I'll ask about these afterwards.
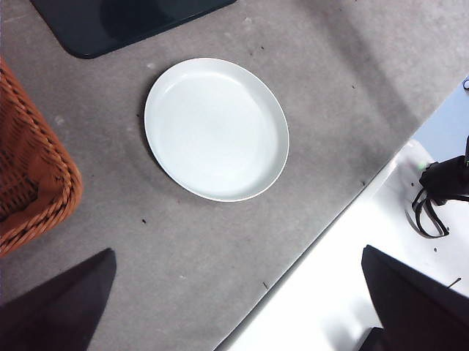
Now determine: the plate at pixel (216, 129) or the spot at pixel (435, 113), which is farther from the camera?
That would be the spot at pixel (435, 113).
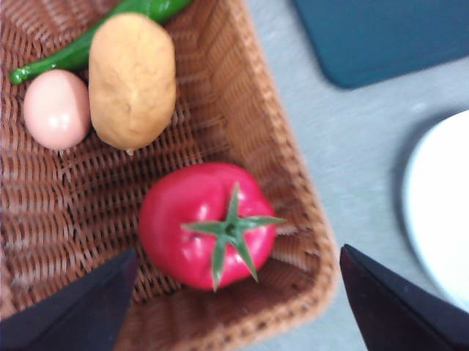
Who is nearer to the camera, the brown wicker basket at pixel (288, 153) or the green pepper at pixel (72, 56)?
The brown wicker basket is nearer.
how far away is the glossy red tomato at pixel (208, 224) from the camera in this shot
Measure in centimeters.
Looks like 18.2 centimeters.
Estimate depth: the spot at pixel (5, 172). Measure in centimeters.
It's roughly 21.0 centimeters from the lens.
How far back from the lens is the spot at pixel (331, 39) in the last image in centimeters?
31.1 centimeters, roughly.
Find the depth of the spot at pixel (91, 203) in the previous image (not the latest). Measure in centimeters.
Estimated at 34.4 centimeters.
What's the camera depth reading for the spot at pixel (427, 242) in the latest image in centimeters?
Somewhere near 27.1 centimeters.
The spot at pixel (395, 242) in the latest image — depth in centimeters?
Estimated at 27.5 centimeters.
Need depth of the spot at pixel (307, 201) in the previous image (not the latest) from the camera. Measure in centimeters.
The camera is 45.1 centimeters from the spot at pixel (307, 201) in the previous image (not the latest).
